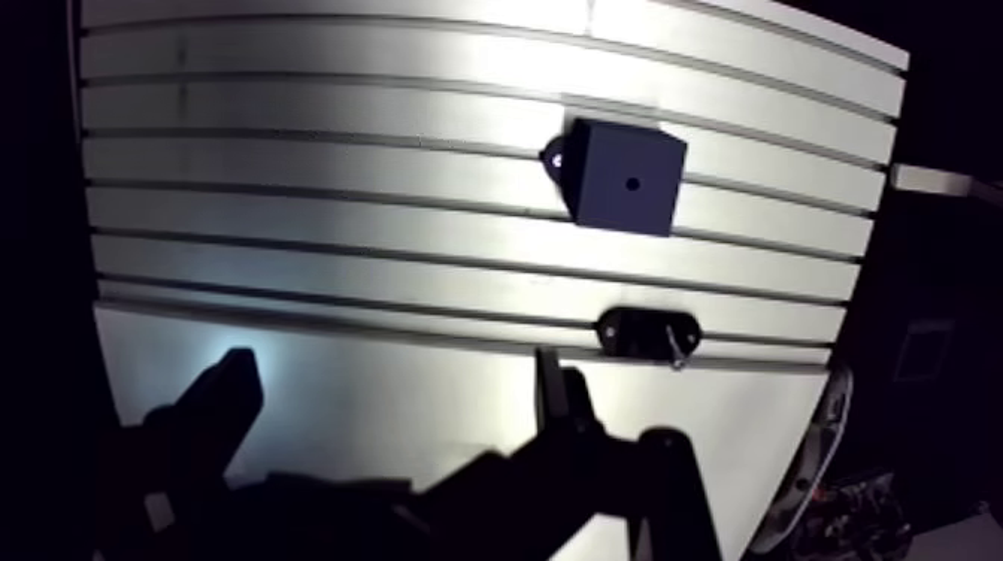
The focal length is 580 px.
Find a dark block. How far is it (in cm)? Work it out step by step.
Position in the image: (621, 160)
Opposite edges: (612, 228), (628, 125)
Apparent size = sqrt((628 - 612)**2 + (228 - 125)**2) = 104 px
Actual size ~ 7.7 cm
Depth = focal length * actual size / apparent size = 580 * 7.7 / 104 = 42.9 cm
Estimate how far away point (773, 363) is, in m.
0.552
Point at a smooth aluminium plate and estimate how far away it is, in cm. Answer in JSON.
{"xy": [514, 242], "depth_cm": 49.5}
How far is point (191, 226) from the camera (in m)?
0.477
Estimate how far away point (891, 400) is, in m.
1.776
